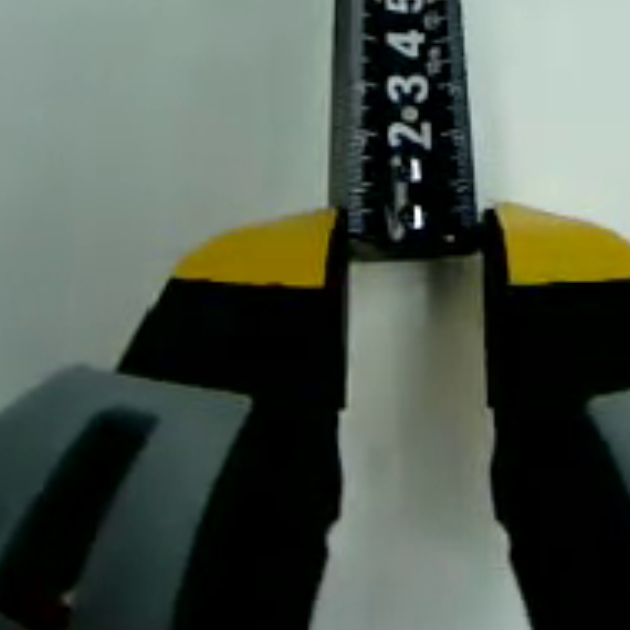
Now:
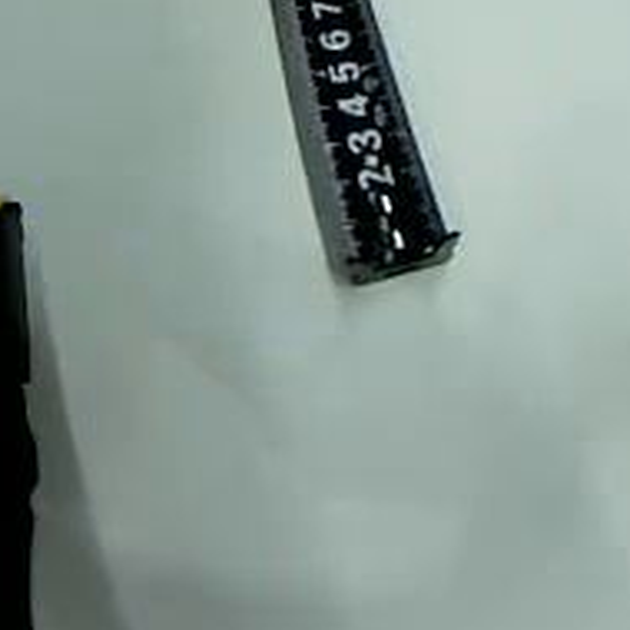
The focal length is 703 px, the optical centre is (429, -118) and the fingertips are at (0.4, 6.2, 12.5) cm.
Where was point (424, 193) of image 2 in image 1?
[462, 166]
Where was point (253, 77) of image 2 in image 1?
out of view
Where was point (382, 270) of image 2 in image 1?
[387, 249]
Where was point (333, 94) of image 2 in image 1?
[384, 24]
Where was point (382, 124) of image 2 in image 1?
[434, 72]
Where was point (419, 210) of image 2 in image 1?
[451, 187]
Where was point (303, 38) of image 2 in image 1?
out of view
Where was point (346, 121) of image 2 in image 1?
[392, 59]
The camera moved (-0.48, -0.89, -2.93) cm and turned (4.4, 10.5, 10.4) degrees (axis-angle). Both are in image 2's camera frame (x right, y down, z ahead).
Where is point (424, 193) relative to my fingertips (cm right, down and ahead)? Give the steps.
In image 1: (462, 166)
Lens distortion: too large to triangulate
Depth by eye ≈ 14.7 cm
Right of the camera ≈ -0.1 cm
Down from the camera ≈ 7.0 cm
Offset = (right, down, depth) - fingertips = (-0.1, 7.0, 14.7) - (0.4, 6.2, 12.5) = (-0.5, 0.8, 2.2) cm
Between the fingers? no
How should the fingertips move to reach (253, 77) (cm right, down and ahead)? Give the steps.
In image 1: out of view, so can't triangulate
Depth by eye ≈ 18.0 cm
Right of the camera ≈ -4.7 cm
Down from the camera ≈ 5.3 cm
Offset = (right, down, depth) - fingertips = (-4.7, 5.3, 18.0) - (0.4, 6.2, 12.5) = (-5.1, -0.9, 5.5) cm
Between the fingers? no
